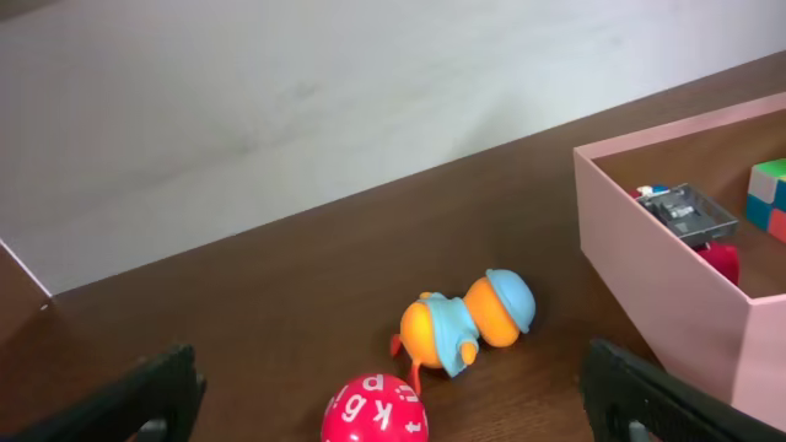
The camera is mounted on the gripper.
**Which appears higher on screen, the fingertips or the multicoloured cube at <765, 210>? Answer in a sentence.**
The multicoloured cube at <765, 210> is higher in the photo.

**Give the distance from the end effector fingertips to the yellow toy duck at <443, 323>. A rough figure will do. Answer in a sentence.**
I'd put it at 0.20 meters.

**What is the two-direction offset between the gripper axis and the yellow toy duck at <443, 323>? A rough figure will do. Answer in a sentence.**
To line the gripper up with the yellow toy duck at <443, 323> in its own frame, it should move 0.04 meters to the right and 0.12 meters down.

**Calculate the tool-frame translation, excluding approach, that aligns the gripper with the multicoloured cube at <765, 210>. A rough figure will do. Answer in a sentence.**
Move 0.29 meters to the right and 0.06 meters down.

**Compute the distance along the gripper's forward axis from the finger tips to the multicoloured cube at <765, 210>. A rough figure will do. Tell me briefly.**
Approximately 0.21 meters.

